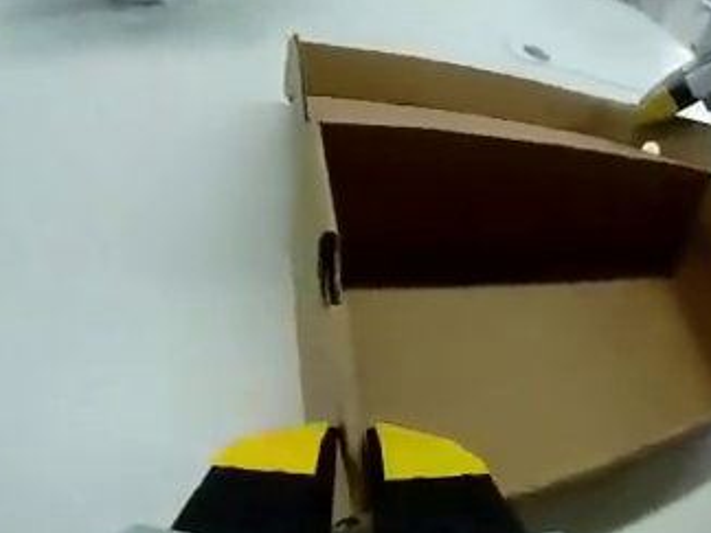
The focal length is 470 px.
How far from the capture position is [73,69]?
32.7 cm

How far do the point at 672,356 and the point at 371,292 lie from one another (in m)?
0.211

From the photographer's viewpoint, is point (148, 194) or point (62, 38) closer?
point (148, 194)

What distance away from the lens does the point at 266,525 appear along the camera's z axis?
0.072 meters

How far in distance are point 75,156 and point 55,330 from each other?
0.133 metres

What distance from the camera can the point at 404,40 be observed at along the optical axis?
46.1 cm

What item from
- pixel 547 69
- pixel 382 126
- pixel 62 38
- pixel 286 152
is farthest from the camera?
pixel 547 69

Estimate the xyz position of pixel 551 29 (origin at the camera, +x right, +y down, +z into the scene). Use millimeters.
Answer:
(316, -368, 618)

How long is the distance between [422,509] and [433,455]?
20 mm

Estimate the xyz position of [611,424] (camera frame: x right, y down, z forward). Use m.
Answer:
(0.137, 0.089, 0.213)

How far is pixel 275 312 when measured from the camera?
0.234 meters

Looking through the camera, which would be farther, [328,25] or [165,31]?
[328,25]

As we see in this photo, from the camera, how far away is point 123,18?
0.395m

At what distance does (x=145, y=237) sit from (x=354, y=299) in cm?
12.3

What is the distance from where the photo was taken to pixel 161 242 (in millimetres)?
245

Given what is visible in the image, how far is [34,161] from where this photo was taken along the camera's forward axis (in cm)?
25.8

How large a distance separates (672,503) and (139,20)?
606mm

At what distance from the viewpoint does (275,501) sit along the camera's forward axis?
7.9cm

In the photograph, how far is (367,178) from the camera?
204 millimetres

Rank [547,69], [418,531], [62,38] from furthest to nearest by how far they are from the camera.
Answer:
[547,69]
[62,38]
[418,531]

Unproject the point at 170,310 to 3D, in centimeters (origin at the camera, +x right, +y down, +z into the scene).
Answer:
(-9.3, 2.4, 22.1)

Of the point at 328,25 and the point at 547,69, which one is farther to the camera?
the point at 547,69

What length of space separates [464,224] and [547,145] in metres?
0.059
